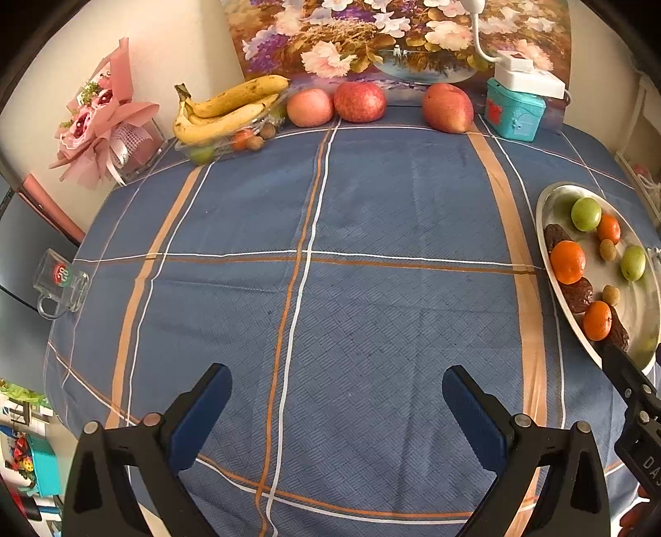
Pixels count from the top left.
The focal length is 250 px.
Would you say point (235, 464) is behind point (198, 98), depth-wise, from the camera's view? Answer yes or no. no
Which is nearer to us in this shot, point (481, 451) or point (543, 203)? point (481, 451)
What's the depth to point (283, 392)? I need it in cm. 18.3
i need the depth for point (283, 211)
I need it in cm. 26.1
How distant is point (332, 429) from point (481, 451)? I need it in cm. 12.2
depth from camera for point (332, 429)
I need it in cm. 16.5
